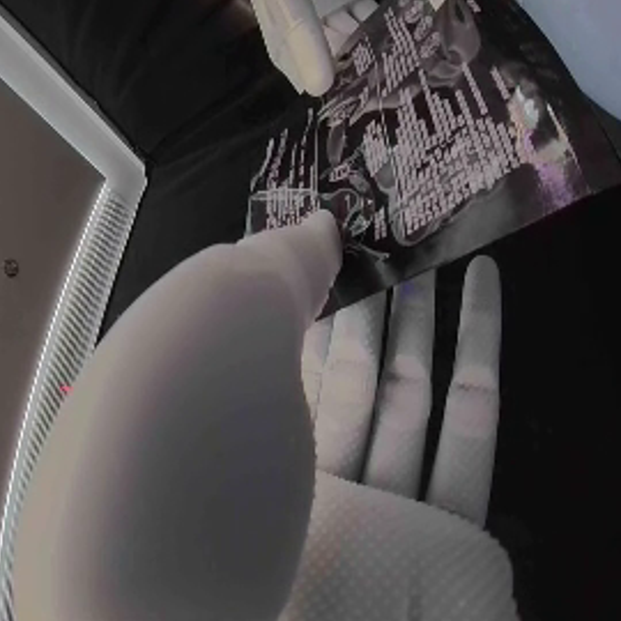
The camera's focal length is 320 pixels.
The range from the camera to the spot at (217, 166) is one hundred twelve centimetres.
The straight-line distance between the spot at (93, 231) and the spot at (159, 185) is thirty-seven centimetres.
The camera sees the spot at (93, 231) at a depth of one hundred fifteen centimetres.
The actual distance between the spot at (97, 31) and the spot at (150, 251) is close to eighty-five centimetres.
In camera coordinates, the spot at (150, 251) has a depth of one hundred fifteen centimetres.
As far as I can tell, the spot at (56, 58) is ninety-five centimetres from the camera.
